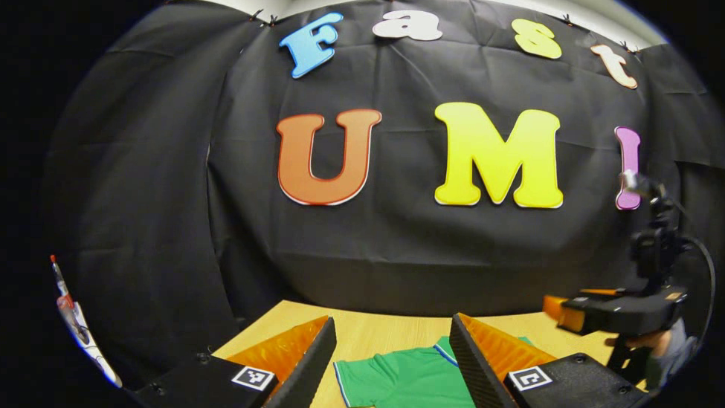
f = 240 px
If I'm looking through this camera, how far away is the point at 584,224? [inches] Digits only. 16
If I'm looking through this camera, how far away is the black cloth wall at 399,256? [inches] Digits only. 22
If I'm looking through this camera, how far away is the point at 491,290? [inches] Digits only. 19
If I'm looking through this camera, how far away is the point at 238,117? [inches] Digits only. 26
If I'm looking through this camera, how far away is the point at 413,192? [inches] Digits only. 22
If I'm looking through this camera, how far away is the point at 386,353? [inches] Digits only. 15
